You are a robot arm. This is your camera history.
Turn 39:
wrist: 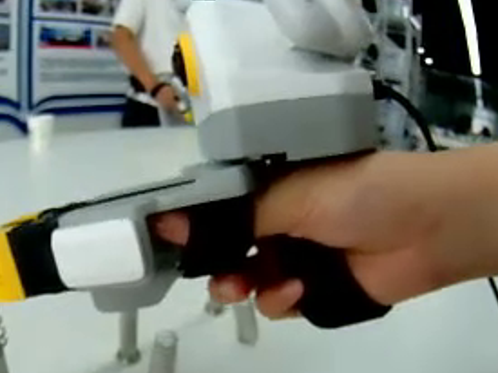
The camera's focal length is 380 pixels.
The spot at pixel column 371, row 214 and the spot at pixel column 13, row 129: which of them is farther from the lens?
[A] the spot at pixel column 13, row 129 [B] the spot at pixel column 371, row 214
A
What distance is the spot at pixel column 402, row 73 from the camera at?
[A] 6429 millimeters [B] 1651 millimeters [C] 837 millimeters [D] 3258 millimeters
D
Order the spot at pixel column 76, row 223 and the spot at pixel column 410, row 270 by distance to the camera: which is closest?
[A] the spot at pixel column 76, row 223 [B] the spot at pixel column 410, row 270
A
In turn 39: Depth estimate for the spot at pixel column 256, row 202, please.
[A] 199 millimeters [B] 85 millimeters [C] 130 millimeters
C
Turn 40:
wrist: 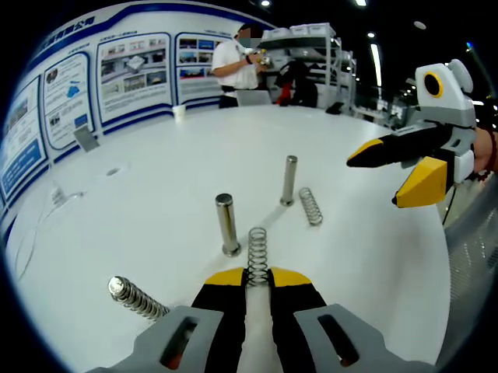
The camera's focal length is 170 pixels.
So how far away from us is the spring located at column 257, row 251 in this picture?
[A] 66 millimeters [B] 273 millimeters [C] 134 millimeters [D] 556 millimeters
C
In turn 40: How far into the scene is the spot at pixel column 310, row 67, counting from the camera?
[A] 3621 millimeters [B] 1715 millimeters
B
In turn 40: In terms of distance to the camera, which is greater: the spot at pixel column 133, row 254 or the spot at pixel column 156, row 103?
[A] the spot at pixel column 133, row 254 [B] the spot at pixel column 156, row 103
B
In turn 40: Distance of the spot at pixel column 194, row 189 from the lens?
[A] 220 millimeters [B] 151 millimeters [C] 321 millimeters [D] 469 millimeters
A
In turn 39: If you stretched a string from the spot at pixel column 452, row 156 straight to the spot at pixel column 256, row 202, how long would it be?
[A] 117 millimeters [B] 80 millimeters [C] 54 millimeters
B
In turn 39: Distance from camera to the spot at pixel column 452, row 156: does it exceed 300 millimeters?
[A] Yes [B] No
B
